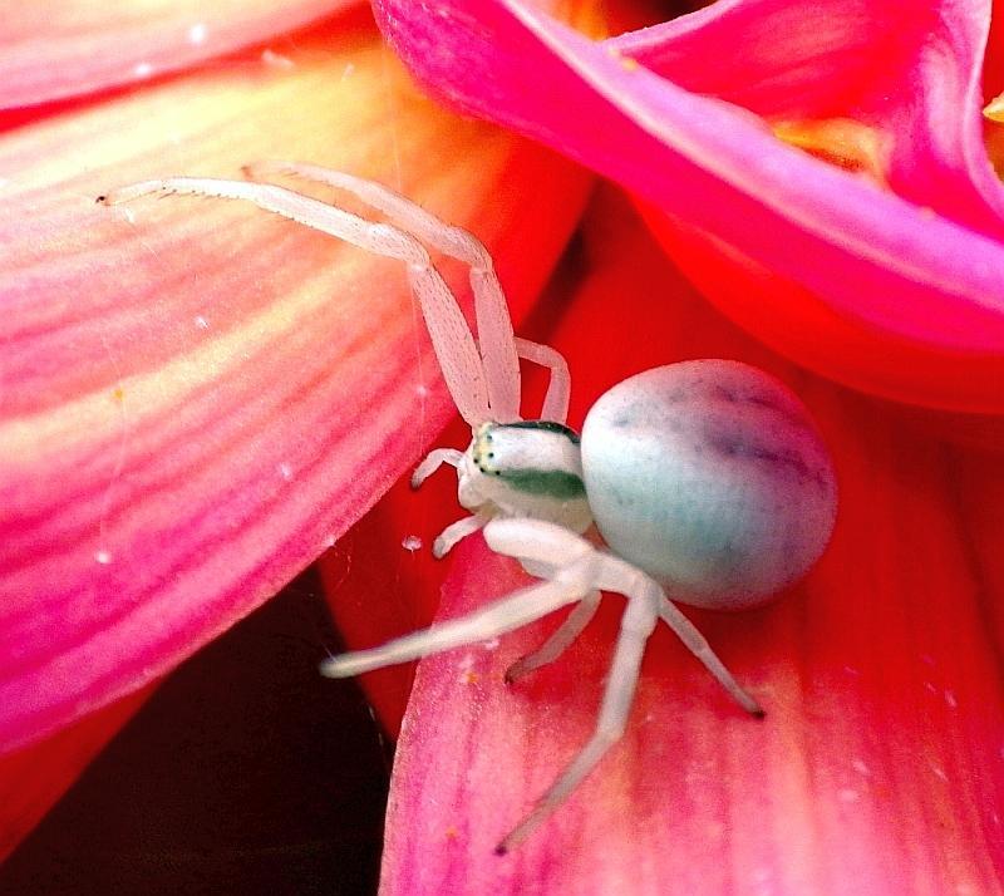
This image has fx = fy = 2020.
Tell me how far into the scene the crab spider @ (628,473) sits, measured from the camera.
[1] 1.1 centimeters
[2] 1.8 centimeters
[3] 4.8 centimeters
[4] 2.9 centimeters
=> 3
